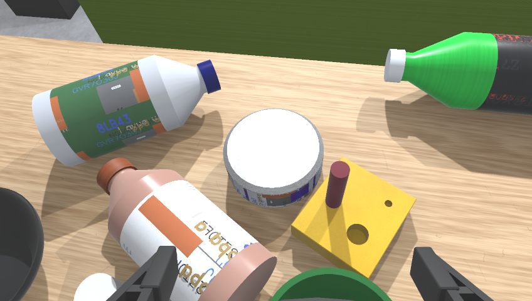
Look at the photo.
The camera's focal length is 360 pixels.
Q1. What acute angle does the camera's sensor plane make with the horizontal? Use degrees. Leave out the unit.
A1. 31

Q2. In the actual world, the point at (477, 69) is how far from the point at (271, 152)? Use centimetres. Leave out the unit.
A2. 18.1

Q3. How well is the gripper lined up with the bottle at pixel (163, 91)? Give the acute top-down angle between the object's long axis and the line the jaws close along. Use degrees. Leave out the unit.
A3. 23

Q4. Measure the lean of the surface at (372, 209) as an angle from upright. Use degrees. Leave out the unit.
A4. 90

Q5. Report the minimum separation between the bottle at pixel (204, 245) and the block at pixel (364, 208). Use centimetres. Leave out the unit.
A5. 2.9

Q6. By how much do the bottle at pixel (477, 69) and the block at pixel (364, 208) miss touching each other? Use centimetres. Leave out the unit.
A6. 9.0

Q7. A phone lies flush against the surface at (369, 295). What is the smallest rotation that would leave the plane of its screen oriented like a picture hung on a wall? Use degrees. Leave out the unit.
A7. 28

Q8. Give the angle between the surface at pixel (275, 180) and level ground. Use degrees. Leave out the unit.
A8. 0

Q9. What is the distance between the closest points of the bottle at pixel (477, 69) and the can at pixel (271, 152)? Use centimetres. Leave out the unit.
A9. 8.5

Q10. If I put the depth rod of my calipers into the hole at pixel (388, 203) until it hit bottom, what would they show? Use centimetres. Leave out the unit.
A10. 0.6

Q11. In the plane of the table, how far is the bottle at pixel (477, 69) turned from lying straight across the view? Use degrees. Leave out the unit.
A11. 10

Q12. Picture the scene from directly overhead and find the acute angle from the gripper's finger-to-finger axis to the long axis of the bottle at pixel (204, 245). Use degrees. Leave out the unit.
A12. 41

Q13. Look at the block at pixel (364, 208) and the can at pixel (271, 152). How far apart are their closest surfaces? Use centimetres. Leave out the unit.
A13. 0.7

